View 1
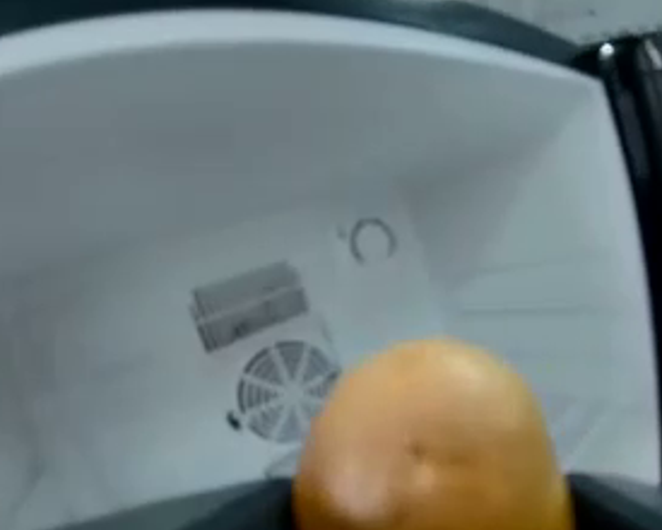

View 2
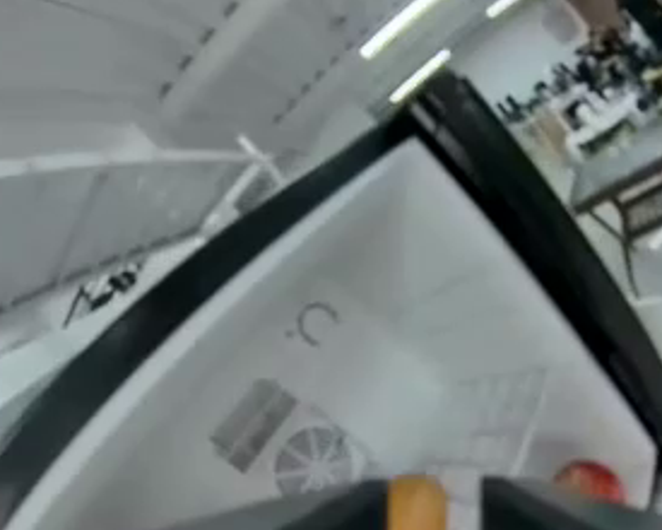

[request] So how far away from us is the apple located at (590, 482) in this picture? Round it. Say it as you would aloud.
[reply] twenty-four centimetres
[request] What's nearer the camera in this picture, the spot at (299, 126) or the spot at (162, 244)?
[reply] the spot at (162, 244)
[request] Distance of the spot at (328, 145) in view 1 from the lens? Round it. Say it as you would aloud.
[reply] eighteen centimetres
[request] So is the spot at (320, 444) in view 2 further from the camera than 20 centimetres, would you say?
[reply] yes
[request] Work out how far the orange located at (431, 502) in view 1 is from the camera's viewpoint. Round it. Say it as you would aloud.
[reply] five centimetres
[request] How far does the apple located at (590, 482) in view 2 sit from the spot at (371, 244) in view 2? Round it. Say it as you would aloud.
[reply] thirty-one centimetres
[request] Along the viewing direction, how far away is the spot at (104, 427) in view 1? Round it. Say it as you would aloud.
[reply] twenty-three centimetres
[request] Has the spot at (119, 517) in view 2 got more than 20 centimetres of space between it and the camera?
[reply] yes
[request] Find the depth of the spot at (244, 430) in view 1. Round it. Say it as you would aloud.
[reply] twenty-six centimetres
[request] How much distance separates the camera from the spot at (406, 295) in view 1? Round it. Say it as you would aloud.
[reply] thirty-four centimetres
